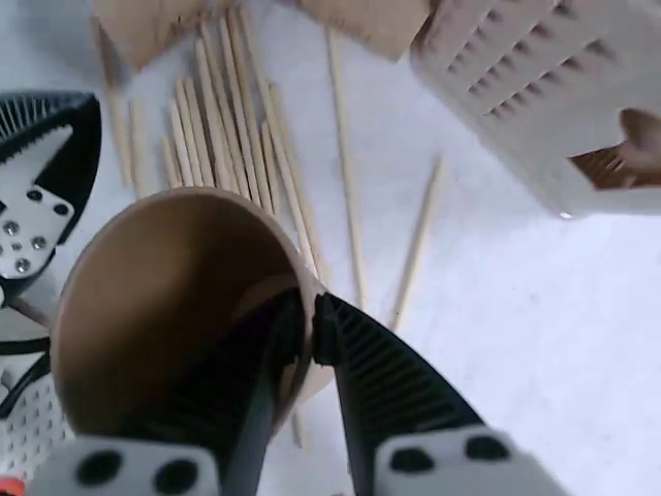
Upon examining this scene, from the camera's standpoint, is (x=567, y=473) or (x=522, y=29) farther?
(x=567, y=473)

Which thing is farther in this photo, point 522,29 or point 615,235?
point 615,235

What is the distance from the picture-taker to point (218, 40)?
27.4 centimetres

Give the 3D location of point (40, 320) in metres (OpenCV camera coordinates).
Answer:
(-0.174, 0.049, 0.288)

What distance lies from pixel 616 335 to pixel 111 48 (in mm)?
341

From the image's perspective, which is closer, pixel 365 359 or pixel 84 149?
pixel 365 359

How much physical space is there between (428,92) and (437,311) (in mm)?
128

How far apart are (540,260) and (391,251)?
8.7cm

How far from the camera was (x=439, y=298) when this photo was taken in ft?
0.917

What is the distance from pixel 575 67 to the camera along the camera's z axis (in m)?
0.171

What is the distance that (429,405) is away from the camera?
9.2cm

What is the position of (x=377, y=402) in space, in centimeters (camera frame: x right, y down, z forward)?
(1.0, 3.2, 9.3)

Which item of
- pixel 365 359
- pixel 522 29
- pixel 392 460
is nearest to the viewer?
pixel 392 460

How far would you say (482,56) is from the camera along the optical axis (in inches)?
8.80

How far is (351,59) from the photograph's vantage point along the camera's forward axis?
0.891ft

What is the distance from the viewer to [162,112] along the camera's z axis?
279 mm

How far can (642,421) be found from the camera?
10.98 inches

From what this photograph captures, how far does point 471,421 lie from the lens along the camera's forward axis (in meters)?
0.087

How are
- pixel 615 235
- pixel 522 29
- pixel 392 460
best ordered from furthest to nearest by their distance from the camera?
1. pixel 615 235
2. pixel 522 29
3. pixel 392 460

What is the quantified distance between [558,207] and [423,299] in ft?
0.307

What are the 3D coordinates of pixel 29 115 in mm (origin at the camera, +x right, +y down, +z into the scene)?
(-114, -48, 181)

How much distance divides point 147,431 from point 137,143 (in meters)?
0.229

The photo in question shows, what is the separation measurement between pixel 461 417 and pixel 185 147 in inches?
9.26
